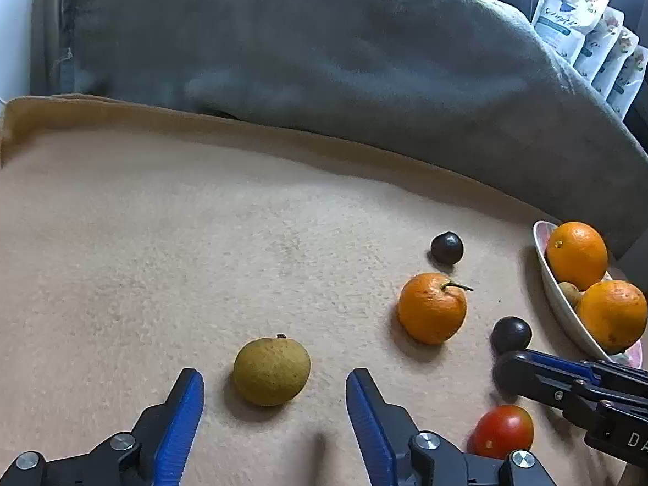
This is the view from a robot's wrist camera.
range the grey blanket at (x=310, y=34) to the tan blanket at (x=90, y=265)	206 mm
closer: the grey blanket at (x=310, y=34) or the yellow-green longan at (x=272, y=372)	The yellow-green longan
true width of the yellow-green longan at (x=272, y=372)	28 mm
